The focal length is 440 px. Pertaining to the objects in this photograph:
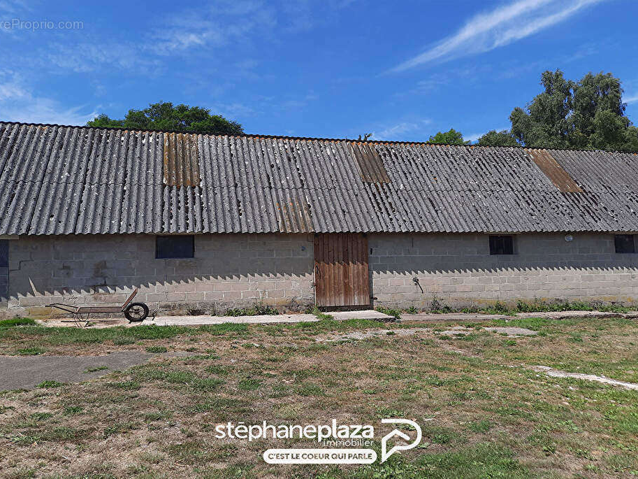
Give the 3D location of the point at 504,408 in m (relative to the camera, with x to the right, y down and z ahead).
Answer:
(2.15, 1.95, 5.09)

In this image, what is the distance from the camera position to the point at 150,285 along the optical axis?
39.2 ft

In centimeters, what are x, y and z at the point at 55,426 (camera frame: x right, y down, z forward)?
(-266, 188, 443)

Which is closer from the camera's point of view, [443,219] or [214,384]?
[214,384]

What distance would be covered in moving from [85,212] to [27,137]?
4242mm

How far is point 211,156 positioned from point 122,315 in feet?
19.8

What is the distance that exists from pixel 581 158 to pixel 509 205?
21.5 feet

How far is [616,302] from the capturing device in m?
15.1

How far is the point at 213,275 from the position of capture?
12391mm

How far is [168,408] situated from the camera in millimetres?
4996

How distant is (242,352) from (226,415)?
3.32 m

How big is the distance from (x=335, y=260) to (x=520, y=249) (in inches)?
249

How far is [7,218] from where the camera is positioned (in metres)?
11.3

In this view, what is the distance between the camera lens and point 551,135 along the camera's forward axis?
36344mm

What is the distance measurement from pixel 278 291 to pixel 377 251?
3271mm

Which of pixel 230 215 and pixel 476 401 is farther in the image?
pixel 230 215

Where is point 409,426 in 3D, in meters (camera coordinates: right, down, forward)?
(0.93, 1.91, 4.48)

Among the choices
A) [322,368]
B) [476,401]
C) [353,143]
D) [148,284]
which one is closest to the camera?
[476,401]

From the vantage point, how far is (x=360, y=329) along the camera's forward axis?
10805 mm

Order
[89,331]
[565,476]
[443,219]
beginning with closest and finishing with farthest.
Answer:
[565,476] < [89,331] < [443,219]

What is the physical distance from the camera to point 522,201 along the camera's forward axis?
51.2 feet

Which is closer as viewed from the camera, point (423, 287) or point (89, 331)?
point (89, 331)

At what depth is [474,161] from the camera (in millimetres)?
17438
